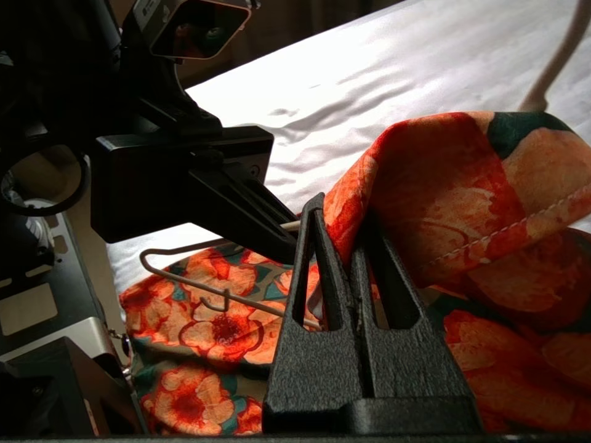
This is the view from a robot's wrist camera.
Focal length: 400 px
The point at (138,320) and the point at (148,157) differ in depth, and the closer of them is the point at (148,157).
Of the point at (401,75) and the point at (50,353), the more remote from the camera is the point at (401,75).
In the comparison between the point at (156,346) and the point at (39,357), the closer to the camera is the point at (39,357).
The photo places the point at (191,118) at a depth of 23.6 centimeters.
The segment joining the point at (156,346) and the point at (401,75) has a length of 56.1 centimeters.
